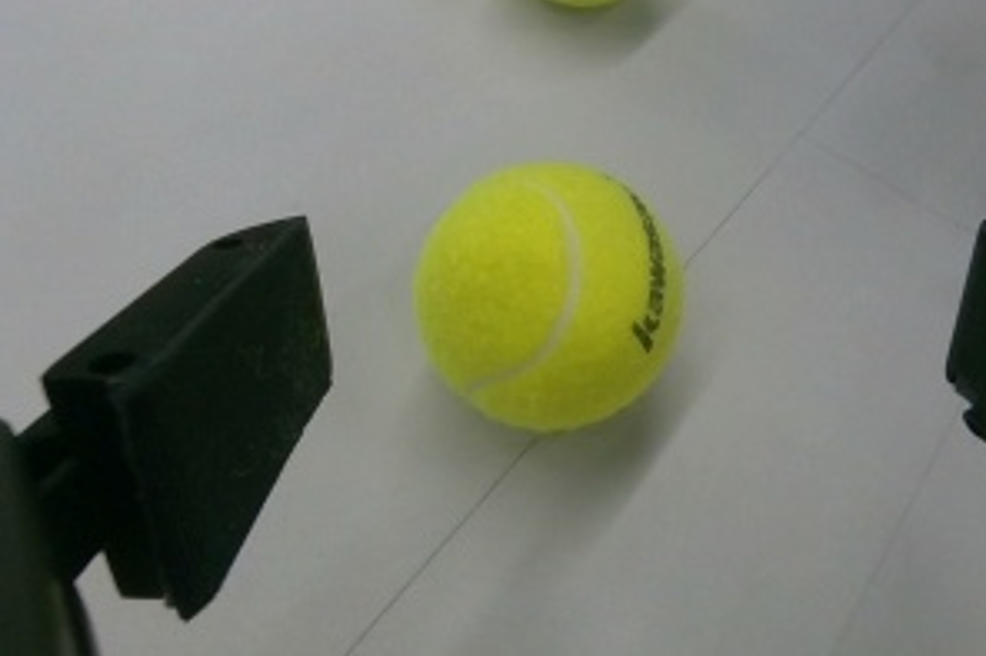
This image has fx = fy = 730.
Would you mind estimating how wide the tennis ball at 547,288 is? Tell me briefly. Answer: Close to 6.1 cm.
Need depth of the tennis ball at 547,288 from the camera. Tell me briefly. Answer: 15.3 cm from the camera.
